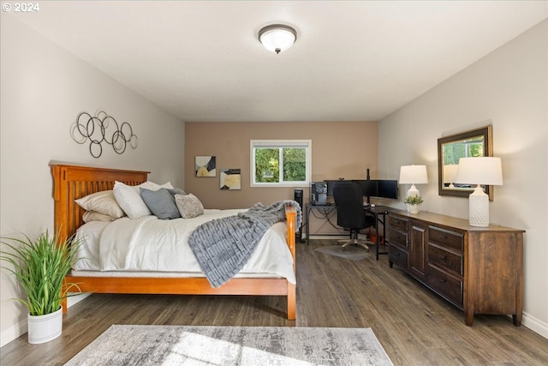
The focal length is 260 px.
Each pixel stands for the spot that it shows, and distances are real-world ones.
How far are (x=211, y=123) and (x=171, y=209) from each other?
115 inches

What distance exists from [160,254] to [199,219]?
52 centimetres

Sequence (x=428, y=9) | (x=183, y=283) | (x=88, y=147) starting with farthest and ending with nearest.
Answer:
(x=88, y=147) → (x=183, y=283) → (x=428, y=9)

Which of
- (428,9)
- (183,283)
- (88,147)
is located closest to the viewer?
(428,9)

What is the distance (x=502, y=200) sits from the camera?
234cm

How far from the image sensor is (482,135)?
2.54 meters

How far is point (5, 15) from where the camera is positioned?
6.17 ft

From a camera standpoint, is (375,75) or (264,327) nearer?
(264,327)

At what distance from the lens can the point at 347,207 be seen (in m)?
4.27

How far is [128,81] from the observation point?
316 centimetres

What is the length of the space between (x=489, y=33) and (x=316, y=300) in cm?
279

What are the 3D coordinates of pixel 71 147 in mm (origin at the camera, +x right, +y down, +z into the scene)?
(-1968, -341, 2504)

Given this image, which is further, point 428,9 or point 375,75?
point 375,75

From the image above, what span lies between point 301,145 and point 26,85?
162 inches

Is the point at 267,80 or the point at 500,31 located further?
the point at 267,80

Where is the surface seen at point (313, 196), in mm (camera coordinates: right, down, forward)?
(767, 264, 4961)

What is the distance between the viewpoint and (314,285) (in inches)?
115

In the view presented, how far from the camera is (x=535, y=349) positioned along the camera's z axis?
1.82m

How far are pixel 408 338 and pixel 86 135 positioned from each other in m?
3.50

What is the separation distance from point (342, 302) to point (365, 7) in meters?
2.50

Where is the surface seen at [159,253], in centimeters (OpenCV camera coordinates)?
(-97, 60, 220)

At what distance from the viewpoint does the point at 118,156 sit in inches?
127

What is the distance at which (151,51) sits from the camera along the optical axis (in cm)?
243
